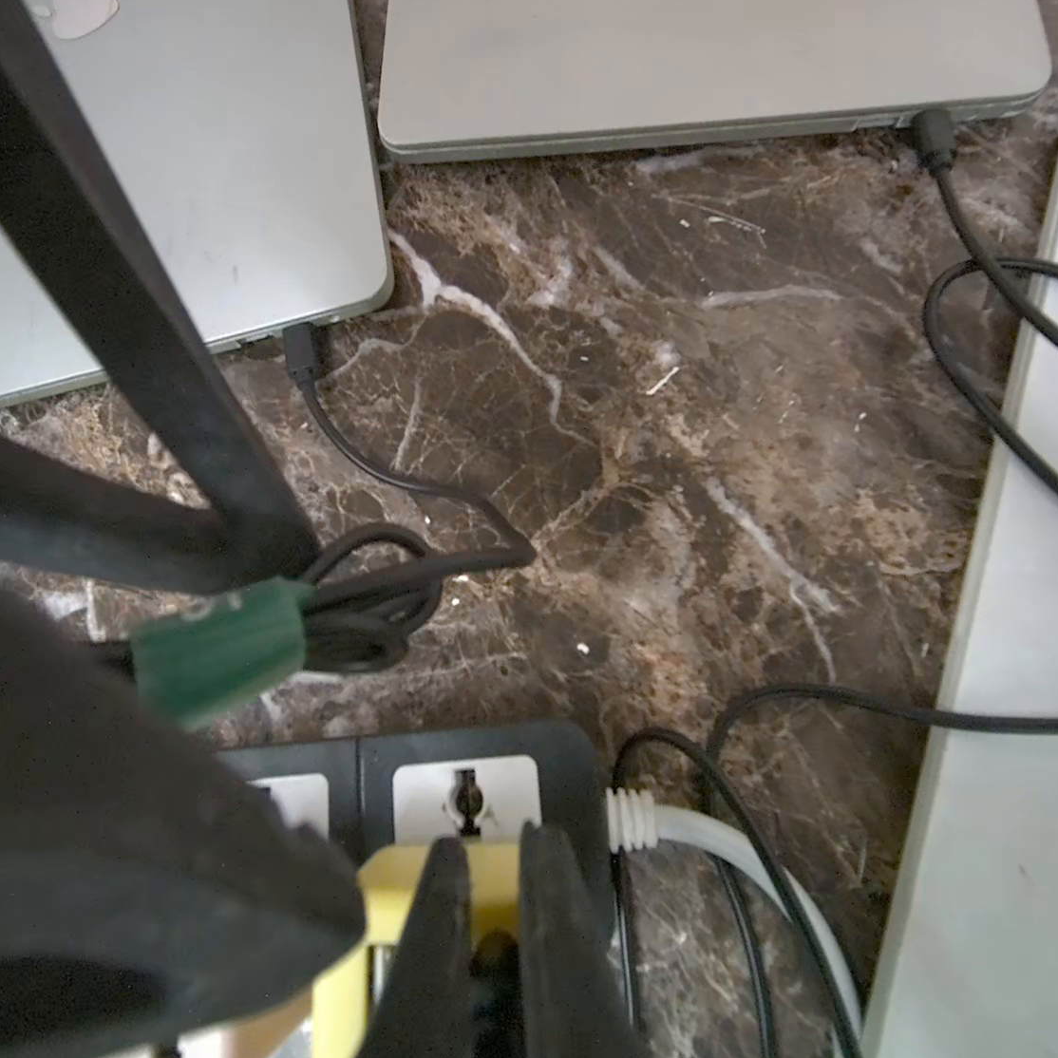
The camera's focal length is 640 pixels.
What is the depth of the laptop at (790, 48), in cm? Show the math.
True size ≈ 21.1 cm
Opposite edges: (385, 48), (1048, 48)
Size in pixels = 1048 − 385 = 663 px
Distance = focal length × true size ÷ size in pixels = 640 × 21.1 ÷ 663 = 20.4 cm
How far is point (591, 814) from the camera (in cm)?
14.2
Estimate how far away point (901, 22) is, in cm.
20.2
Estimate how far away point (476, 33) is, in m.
0.22
